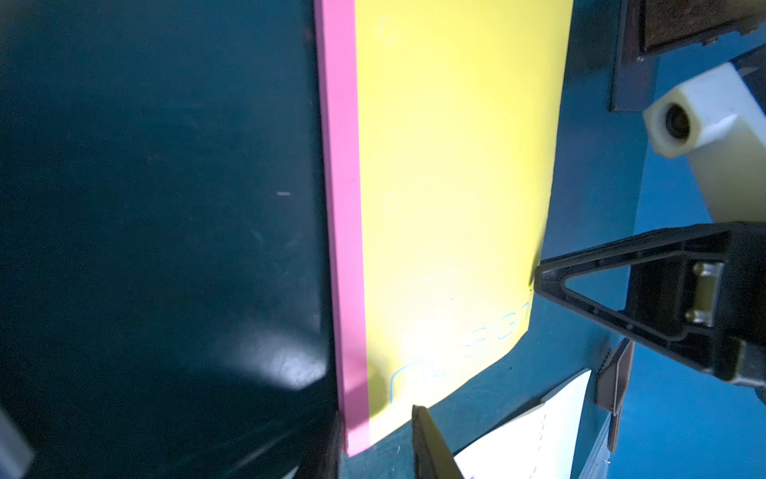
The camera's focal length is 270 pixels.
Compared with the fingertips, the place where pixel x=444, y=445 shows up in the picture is lower.
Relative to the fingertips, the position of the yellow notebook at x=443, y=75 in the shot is higher.
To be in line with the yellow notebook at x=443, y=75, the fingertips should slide 22 mm right.
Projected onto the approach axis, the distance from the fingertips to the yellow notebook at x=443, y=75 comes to 47 mm.
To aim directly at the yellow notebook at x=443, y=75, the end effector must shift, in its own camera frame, up.
